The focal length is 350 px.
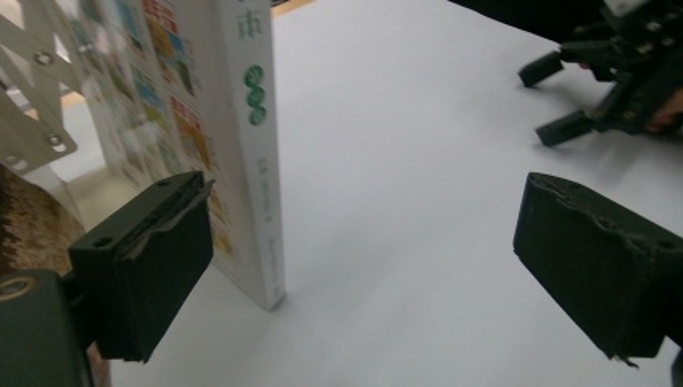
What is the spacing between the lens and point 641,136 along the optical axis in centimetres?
34.3

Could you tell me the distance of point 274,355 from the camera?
0.205 m

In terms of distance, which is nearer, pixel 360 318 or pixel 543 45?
pixel 360 318

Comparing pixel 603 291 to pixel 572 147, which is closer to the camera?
pixel 603 291

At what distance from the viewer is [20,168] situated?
24.4 centimetres

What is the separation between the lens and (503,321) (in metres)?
0.222

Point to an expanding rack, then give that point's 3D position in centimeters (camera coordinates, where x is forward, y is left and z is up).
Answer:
(31, 121), at (23.3, 20.8, 4.8)

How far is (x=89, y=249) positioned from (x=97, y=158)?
0.282m

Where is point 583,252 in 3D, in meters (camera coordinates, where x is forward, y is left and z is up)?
(0.074, -0.052, -0.013)

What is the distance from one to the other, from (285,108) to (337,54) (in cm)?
11.5

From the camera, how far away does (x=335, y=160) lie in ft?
0.994

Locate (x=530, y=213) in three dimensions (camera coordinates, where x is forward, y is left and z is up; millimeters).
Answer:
(90, -49, -5)

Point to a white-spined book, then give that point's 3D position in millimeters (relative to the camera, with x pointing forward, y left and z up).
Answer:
[258,152], at (125, 29, 15)

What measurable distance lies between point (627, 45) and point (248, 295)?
0.354m

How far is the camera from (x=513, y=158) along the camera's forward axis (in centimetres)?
31.5

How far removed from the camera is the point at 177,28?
10.6cm

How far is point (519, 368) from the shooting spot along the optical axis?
20.5cm

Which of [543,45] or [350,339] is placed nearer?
[350,339]
